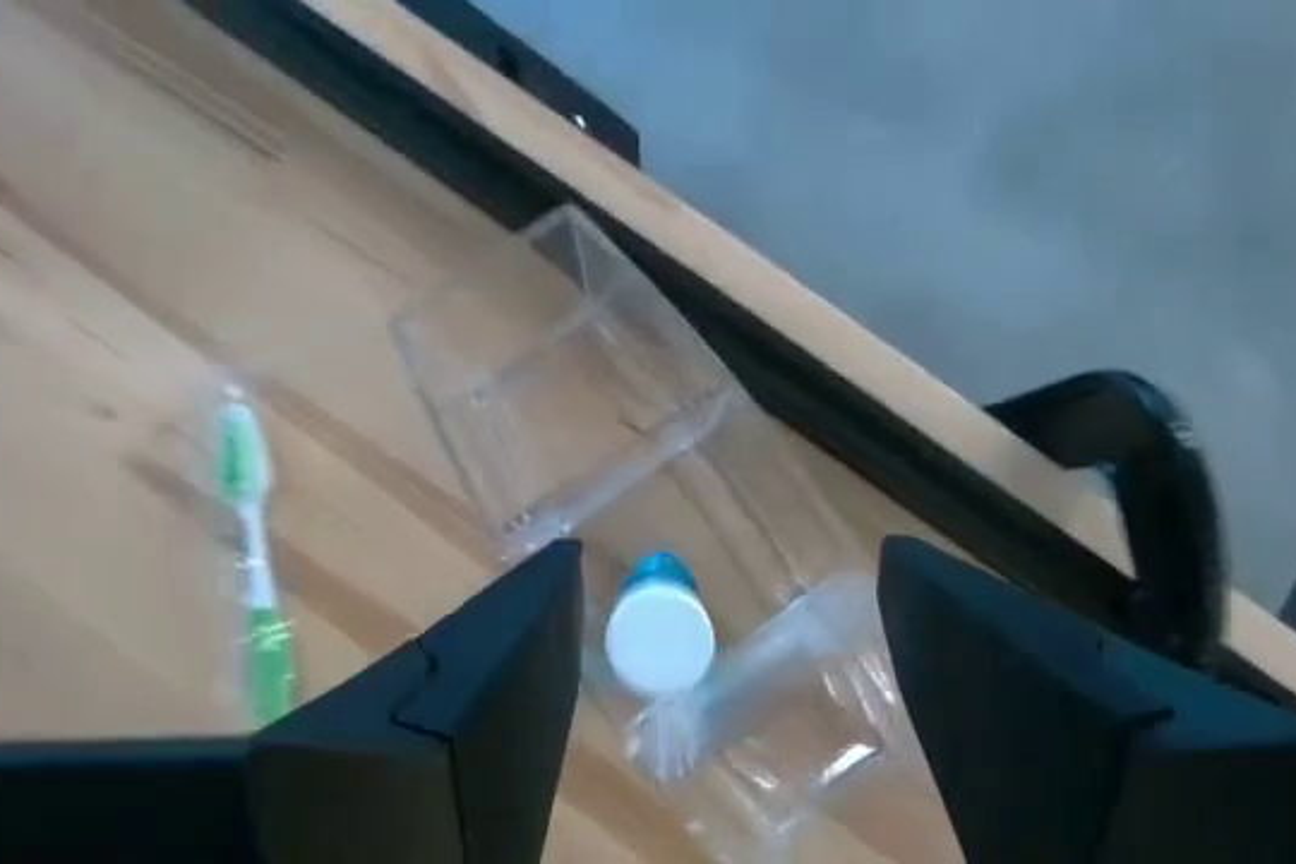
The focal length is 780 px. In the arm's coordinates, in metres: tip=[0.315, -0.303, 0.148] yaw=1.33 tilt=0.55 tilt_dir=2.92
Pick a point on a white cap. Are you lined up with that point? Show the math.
White cap: pixel (661, 634)
Where the gripper would land: (706, 574)
Offset right in the image ≈ -0.013 m
Offset up in the image ≈ -0.014 m
Image right, in the arm's axes = (cos(yaw), sin(yaw)) = (cos(1.33), sin(1.33)) = (0.238, 0.971)
Image up, in the arm's axes = (-sin(yaw), cos(yaw)) = (-0.971, 0.238)
Move = offset right · image right + offset up · image up = -0.013 · (0.238, 0.971) + (-0.014) · (-0.971, 0.238) = (0.011, -0.016) m
Target = tip + move = (0.315, -0.303) + (0.011, -0.016) = (0.326, -0.319) m
Distance to move = √(0.011² + (-0.016)²) = 0.019 m
Lined up (within 0.02 m)? 0.019 < 0.02, so yes
